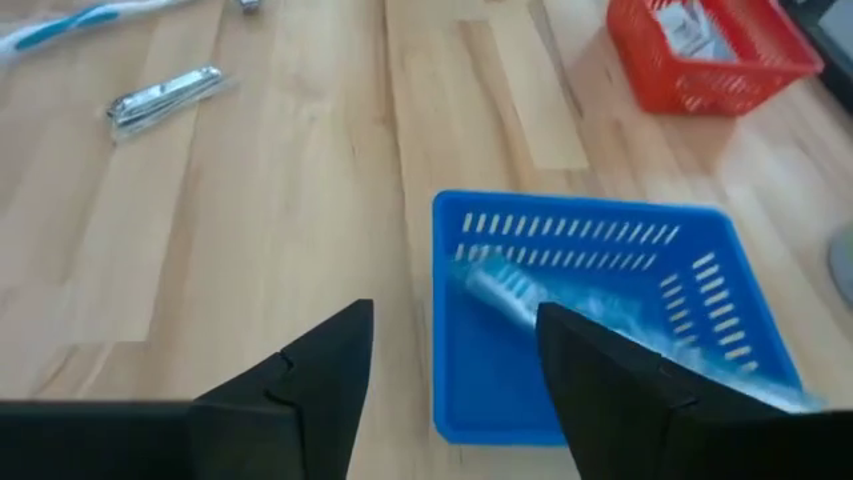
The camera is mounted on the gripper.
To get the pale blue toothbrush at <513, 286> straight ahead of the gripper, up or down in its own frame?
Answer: In the tool frame, the vertical direction toward the pale blue toothbrush at <513, 286> is down.
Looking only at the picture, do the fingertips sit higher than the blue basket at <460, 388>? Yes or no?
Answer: Yes.
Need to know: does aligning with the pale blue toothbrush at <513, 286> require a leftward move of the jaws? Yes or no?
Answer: No.
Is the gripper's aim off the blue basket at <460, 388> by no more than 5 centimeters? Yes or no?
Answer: No.
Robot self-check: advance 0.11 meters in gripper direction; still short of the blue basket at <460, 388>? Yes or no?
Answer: No.
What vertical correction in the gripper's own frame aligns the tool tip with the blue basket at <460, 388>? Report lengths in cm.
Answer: The up/down offset of the blue basket at <460, 388> from the tool axis, in the gripper's frame, is 8.9 centimeters down.
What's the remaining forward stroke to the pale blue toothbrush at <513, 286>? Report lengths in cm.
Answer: The fingertips would draw level with the pale blue toothbrush at <513, 286> after a forward move of 9.7 centimeters.
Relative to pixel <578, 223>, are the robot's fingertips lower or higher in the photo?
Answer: The robot's fingertips are lower in the photo.
